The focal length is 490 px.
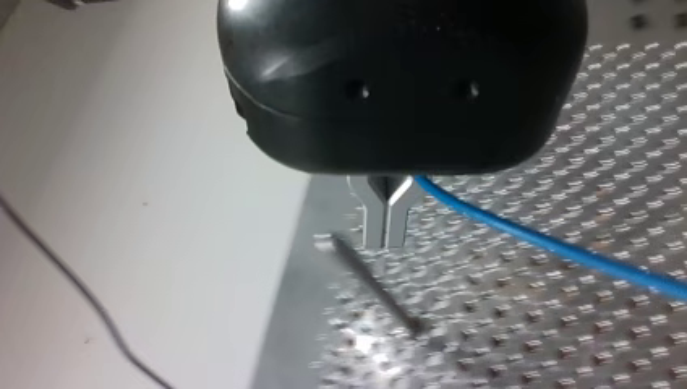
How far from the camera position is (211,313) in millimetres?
410

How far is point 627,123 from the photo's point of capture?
1.191 feet

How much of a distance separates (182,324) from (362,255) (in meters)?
0.165

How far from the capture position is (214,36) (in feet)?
1.952

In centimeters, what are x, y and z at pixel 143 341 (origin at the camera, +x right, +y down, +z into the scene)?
(-17.5, 11.2, 42.1)

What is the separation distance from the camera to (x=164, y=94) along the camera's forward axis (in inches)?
22.32

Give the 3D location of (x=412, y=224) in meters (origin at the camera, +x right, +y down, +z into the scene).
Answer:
(0.049, 0.011, 0.383)

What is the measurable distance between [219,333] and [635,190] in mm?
328

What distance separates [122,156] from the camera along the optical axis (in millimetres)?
537

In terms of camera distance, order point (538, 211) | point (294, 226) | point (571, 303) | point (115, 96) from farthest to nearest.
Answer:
point (115, 96)
point (294, 226)
point (538, 211)
point (571, 303)

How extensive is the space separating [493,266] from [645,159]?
130 millimetres

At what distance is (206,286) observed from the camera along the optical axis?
42.3cm

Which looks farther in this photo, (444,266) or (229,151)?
(229,151)

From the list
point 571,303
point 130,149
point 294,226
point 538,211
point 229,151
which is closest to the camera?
point 571,303

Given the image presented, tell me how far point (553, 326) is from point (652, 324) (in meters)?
0.056

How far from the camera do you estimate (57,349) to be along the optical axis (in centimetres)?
44.7

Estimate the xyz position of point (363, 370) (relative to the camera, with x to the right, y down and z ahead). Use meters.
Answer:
(0.010, 0.113, 0.347)

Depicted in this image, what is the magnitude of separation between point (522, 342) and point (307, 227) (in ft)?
0.618

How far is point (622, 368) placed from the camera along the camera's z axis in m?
0.297

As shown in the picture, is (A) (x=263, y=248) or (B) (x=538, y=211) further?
(A) (x=263, y=248)

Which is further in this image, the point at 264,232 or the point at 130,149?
the point at 130,149

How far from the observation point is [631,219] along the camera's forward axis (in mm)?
333

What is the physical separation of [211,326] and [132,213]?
16.4cm
